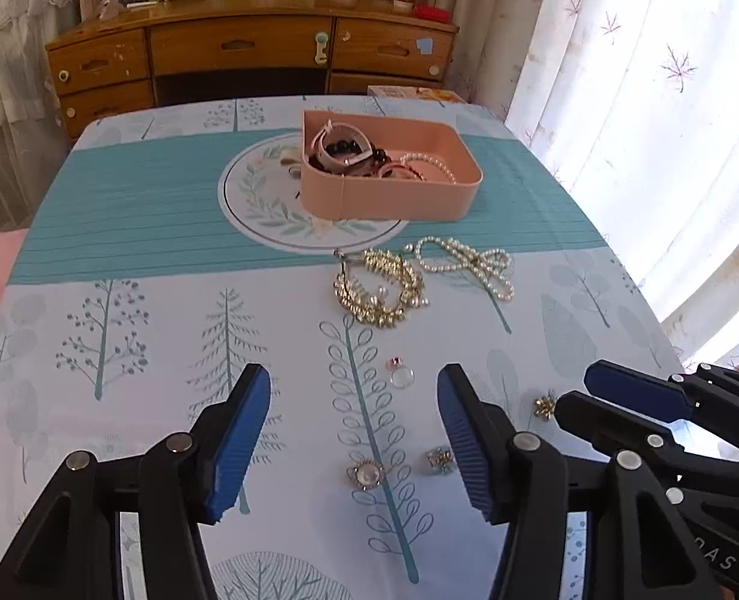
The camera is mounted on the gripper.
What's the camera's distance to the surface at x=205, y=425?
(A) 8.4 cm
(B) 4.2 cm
(A) 8.4 cm
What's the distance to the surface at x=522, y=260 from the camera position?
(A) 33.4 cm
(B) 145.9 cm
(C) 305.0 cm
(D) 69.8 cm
(A) 33.4 cm
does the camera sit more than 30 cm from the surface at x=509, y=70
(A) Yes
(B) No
(A) Yes
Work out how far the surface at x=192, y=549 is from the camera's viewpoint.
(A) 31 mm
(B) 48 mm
(B) 48 mm
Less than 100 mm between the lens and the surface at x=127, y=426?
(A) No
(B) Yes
(A) No
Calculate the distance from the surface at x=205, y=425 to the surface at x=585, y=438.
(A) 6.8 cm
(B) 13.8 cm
(B) 13.8 cm
